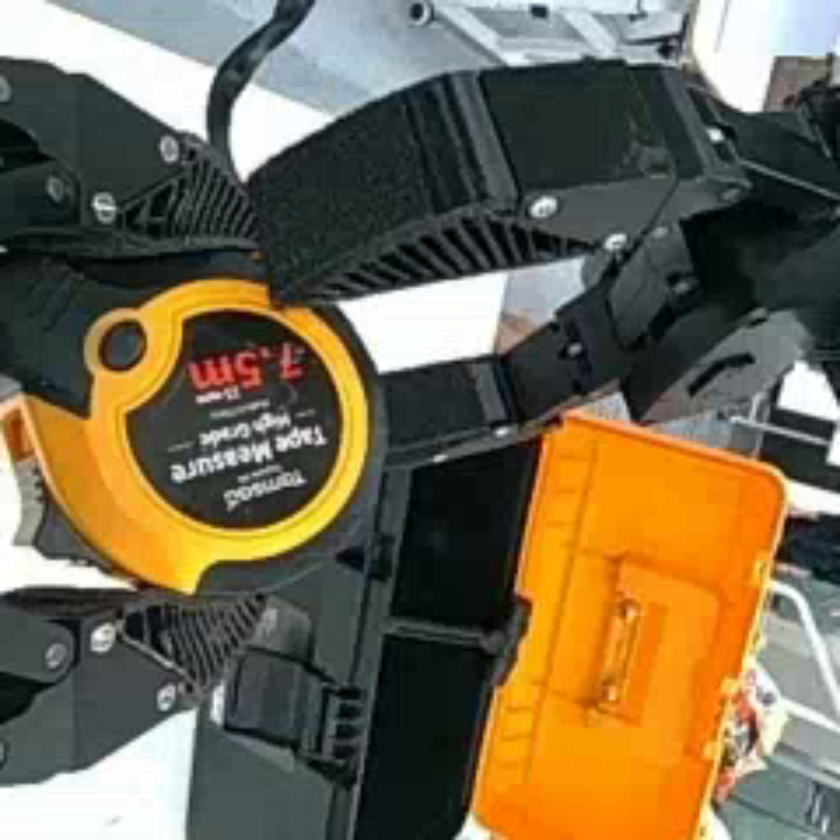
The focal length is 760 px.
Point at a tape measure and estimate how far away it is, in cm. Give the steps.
Pixel: (187, 400)
Edges: (171, 260), (171, 586)
Size in pixels = 586 - 260 = 326 px
Actual size: about 7.0 cm
Distance = focal length * actual size / size in pixels = 760 * 7.0 / 326 = 16.3 cm
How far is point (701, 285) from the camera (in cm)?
18.8
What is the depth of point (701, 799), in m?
0.540
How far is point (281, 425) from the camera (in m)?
0.176
